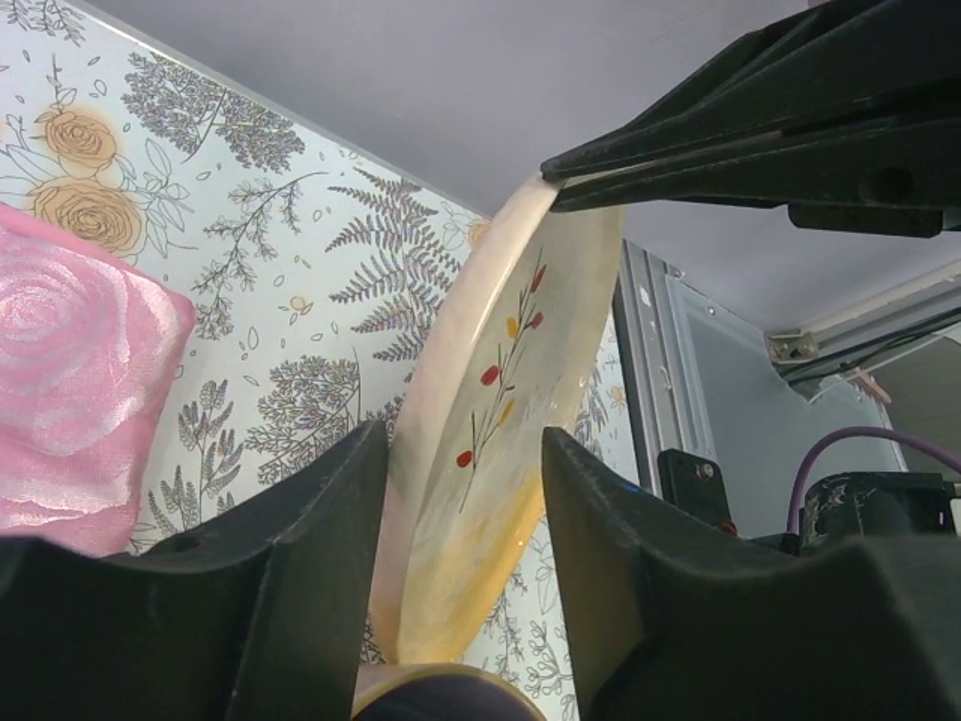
<question>How far ahead along the tool axis is the round cream floral ceramic plate @ x=505, y=367 from the TCP, in cm? Round it.</question>
<answer>4 cm</answer>
<question>Compared with the jaws, is the round cream floral ceramic plate @ x=505, y=367 on the left or the right?</question>
<answer>Right</answer>
